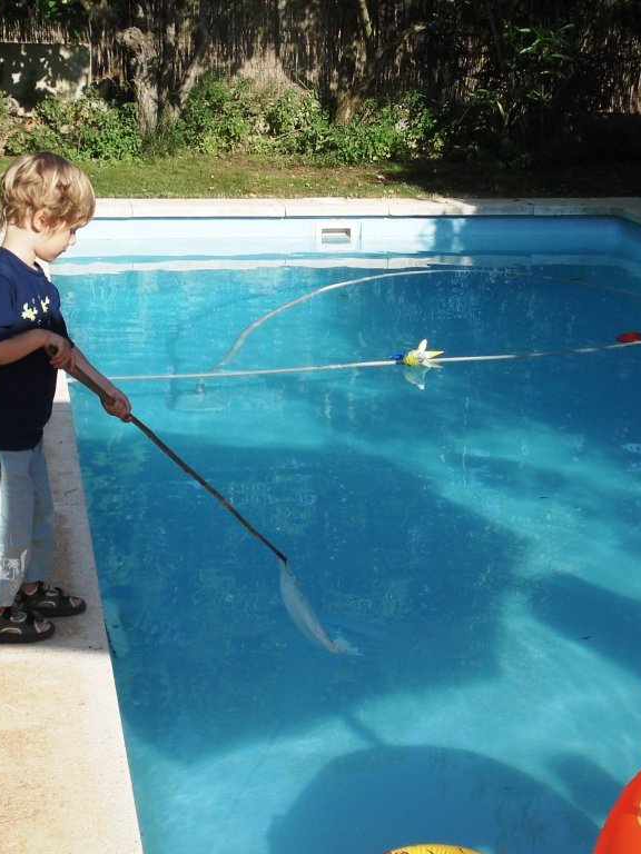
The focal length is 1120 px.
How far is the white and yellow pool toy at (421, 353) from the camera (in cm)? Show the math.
Opposite edges: (425, 338), (404, 366)
Physical size ~ 19.8 cm
Apparent size = sqrt((425 - 404)**2 + (366 - 338)**2) = 35 px
Depth = focal length * physical size / apparent size = 1120 * 19.8 / 35 = 633.6 cm
